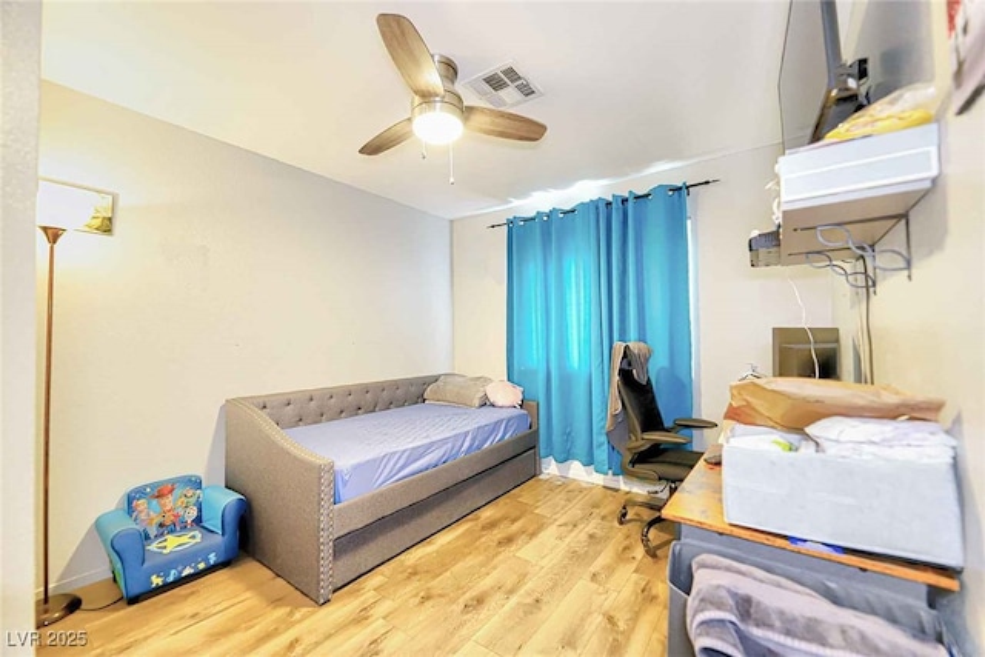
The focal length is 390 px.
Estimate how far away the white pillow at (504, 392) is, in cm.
346.1
